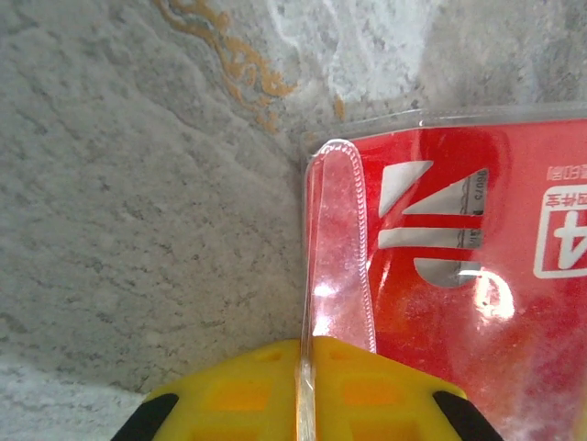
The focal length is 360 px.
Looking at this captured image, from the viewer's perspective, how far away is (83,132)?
0.06 metres

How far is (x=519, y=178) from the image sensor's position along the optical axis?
79 millimetres

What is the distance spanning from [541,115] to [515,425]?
0.316ft

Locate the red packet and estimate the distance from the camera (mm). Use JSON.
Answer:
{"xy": [459, 276], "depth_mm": 88}

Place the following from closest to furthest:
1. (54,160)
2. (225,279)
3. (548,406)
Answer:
(54,160)
(225,279)
(548,406)

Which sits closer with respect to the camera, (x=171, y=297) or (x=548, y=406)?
(x=171, y=297)

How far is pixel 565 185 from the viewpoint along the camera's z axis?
0.08m

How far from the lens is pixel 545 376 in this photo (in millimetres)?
106

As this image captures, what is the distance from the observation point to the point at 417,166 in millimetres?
79

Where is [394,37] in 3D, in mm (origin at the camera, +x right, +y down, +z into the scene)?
(19, -36, 70)

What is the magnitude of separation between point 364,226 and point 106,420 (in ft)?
0.23

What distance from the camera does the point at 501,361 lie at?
10.2 centimetres

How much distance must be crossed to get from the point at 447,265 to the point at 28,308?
0.09 m

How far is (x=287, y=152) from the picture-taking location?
2.76 inches

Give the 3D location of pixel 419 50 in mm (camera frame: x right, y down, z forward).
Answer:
(25, -35, 73)

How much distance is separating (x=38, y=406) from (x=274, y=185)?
63 mm

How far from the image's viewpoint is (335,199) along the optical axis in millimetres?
76

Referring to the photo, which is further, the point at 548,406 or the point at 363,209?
the point at 548,406
